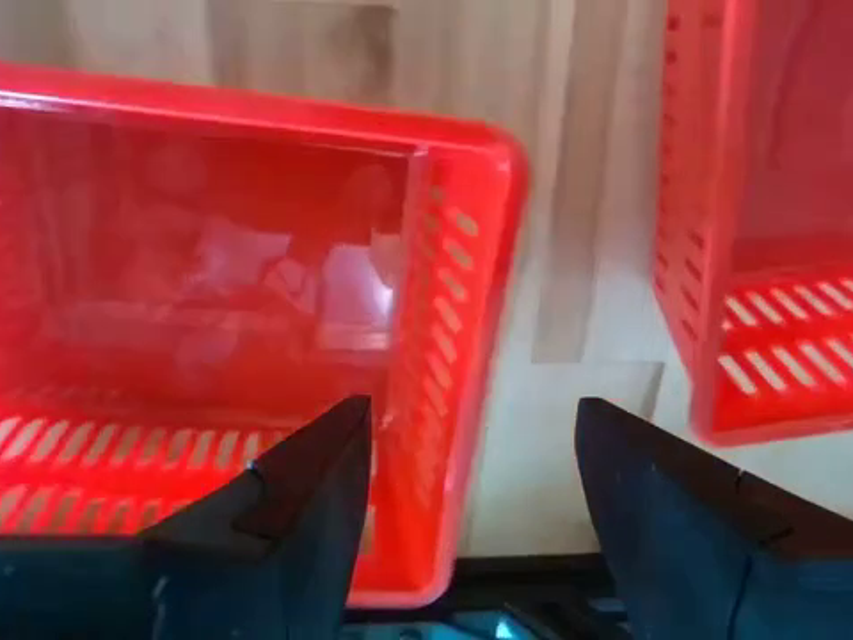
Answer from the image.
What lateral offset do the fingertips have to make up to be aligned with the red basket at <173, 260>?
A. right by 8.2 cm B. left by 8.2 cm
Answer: B
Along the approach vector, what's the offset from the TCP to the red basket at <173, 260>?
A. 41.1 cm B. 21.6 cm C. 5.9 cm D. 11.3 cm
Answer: C
